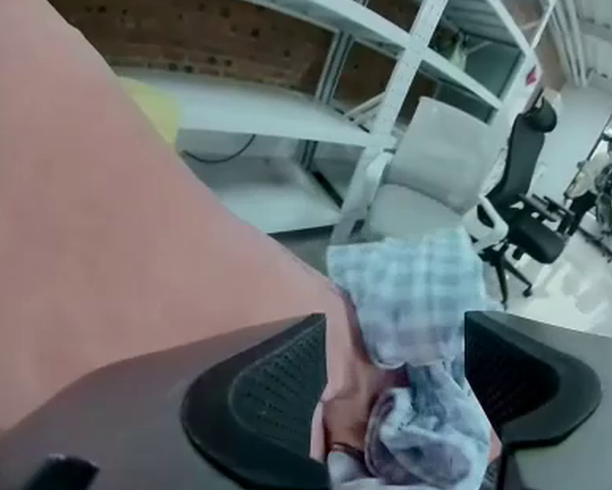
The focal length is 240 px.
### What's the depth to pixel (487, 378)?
6.7cm.

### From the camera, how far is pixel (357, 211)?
117.5cm.

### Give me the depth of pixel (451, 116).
85.1cm.

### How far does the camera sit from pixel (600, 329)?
104.5cm.

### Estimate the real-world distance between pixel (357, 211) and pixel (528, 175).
115.1cm.

